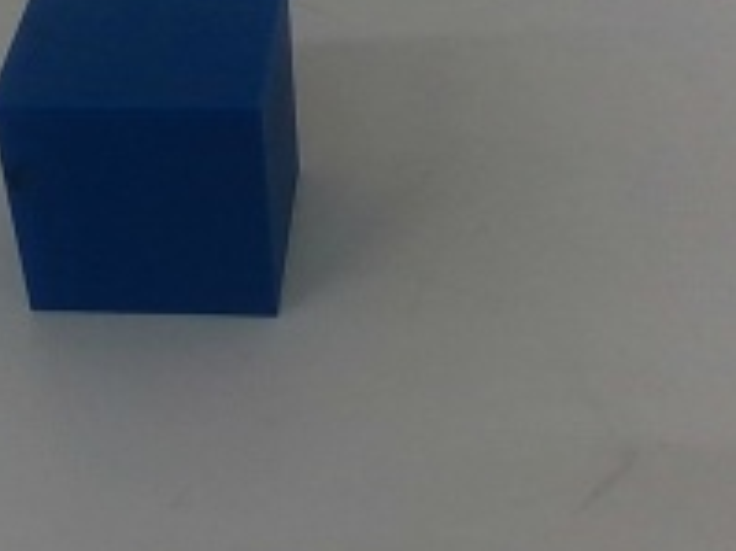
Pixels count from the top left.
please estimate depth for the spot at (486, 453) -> roughly 0.301 m
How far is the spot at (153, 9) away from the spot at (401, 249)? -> roughly 0.071 m
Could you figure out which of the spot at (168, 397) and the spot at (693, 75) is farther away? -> the spot at (693, 75)
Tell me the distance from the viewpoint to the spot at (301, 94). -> roughly 0.394 m
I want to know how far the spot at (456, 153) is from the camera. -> roughly 0.374 m
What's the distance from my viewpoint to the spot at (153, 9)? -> roughly 0.328 m
